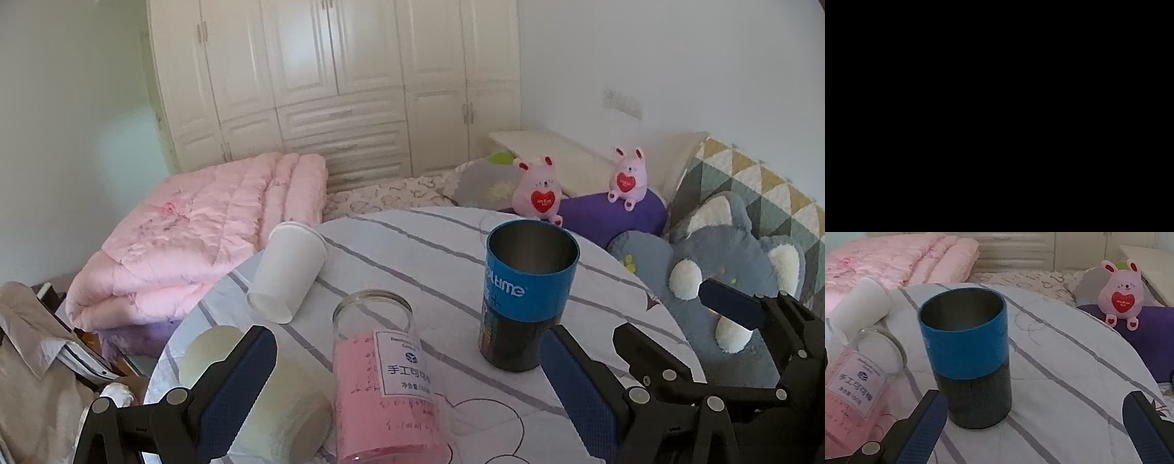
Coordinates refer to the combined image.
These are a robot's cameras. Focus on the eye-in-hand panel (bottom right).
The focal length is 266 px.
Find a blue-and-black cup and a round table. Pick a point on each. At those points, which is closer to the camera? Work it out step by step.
Blue-and-black cup: pixel (966, 359), depth ≈ 17.3 cm
Round table: pixel (1060, 417), depth ≈ 22.9 cm
Comparison: 17.3 < 22.9
Closer to the camera: blue-and-black cup
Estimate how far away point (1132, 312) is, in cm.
60.7
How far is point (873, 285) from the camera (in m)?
0.323
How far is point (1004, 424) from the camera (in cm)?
22.2
